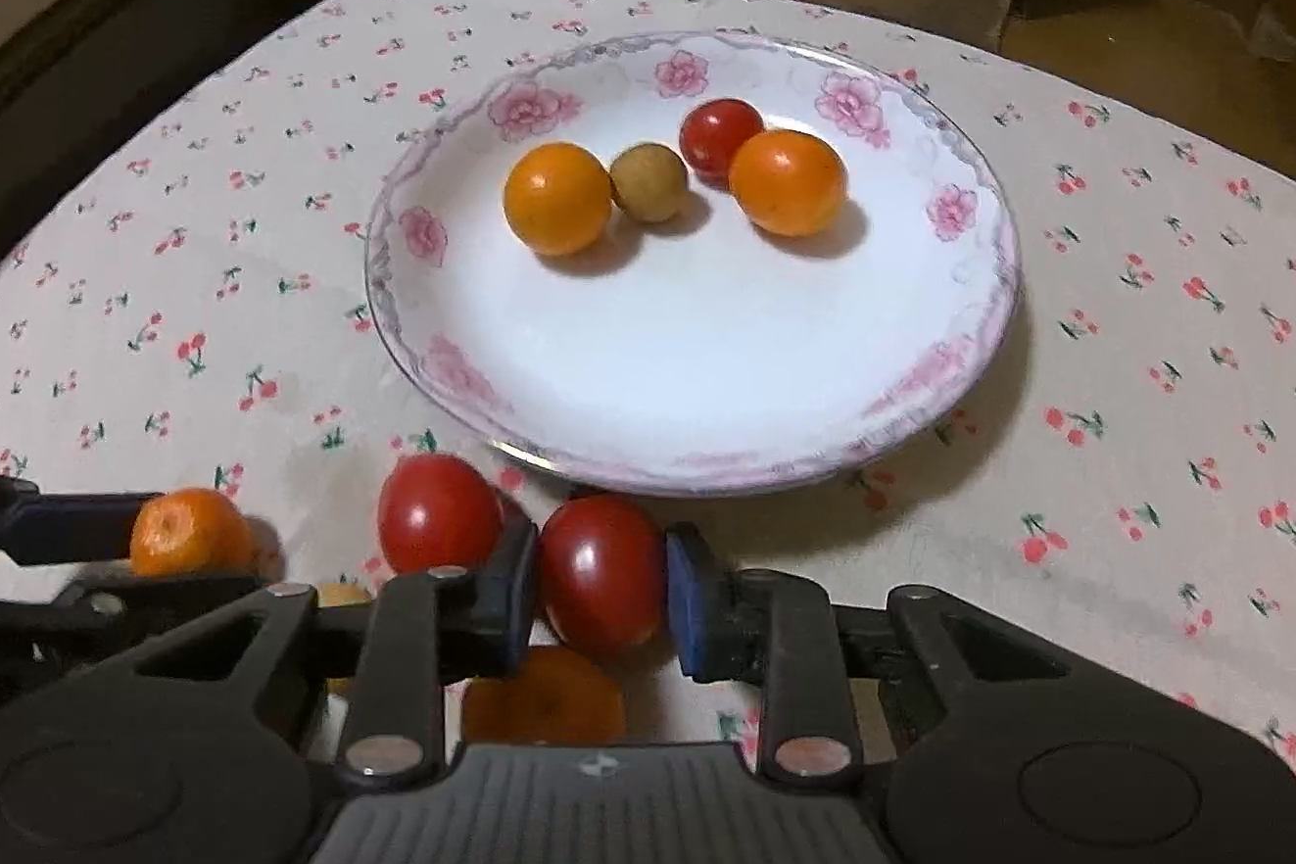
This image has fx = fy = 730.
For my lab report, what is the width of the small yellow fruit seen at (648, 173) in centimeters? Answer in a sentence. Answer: My estimate is 2.3 centimetres.
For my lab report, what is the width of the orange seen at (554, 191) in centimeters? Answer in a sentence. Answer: My estimate is 3.2 centimetres.
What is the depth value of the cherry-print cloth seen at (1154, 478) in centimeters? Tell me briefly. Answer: 16.3 centimetres or so.
